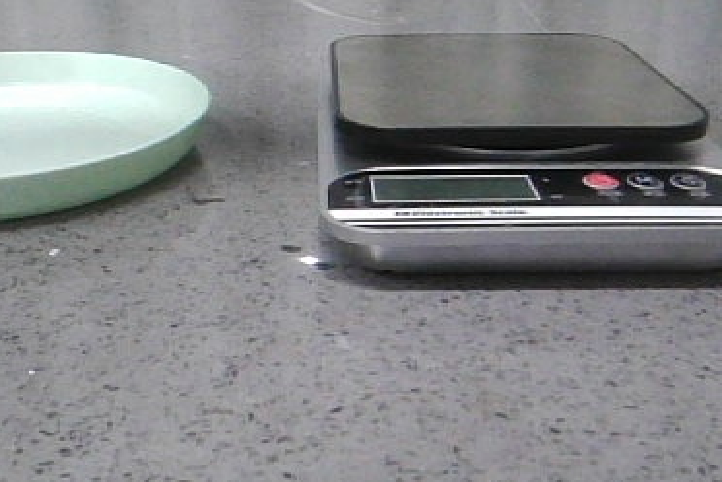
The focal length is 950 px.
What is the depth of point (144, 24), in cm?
83.7
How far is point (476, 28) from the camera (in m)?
0.829
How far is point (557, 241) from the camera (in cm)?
28.6
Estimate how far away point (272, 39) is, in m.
0.863
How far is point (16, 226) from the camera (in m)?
0.339
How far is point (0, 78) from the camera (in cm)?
48.6
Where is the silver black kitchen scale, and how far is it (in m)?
(492, 137), 0.331 m
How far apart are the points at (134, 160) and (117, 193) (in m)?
0.014
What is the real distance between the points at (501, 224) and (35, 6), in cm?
58.4
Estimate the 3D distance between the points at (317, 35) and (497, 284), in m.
0.536
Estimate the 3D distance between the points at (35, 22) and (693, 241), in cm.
62.4
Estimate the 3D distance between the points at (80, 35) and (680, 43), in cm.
48.9
